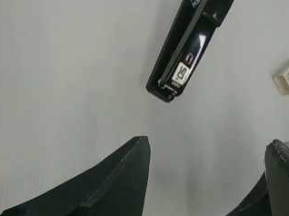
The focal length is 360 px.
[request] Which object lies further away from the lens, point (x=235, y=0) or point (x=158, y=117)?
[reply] point (x=235, y=0)
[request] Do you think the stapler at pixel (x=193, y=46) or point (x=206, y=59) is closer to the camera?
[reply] the stapler at pixel (x=193, y=46)
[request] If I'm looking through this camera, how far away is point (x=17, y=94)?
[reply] 32.1 cm
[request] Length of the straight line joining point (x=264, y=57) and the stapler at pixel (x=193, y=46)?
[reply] 15.6 cm
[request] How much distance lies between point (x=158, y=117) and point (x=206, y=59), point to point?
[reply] 9.9 cm
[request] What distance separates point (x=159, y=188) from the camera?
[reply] 36.0 cm
